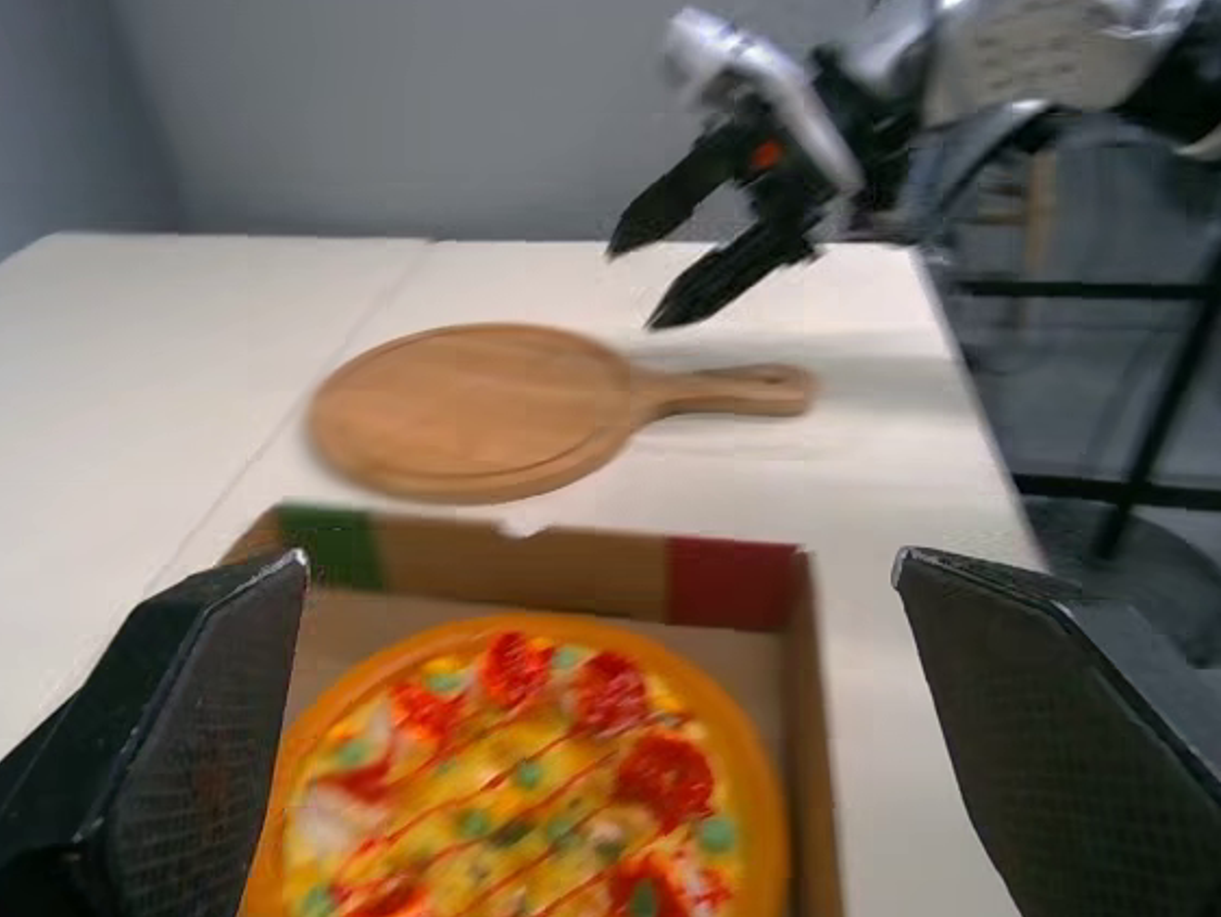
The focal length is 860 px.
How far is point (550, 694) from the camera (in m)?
0.304
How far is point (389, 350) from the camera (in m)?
0.563
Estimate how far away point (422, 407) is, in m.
0.499
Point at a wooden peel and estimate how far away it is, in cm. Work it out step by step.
Pixel: (461, 413)
Endpoints: (309, 413), (798, 413)
Size in the image = 798 - 309 = 489 px
True size ≈ 28.0 cm
Distance = focal length × true size / size in the image = 860 × 28.0 / 489 = 49.2 cm
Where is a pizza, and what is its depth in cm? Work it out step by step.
Pixel: (513, 837)
Endpoints: (279, 818), (754, 818)
Size in the image = 754 - 279 = 475 px
True size ≈ 14.9 cm
Distance = focal length × true size / size in the image = 860 × 14.9 / 475 = 27.0 cm
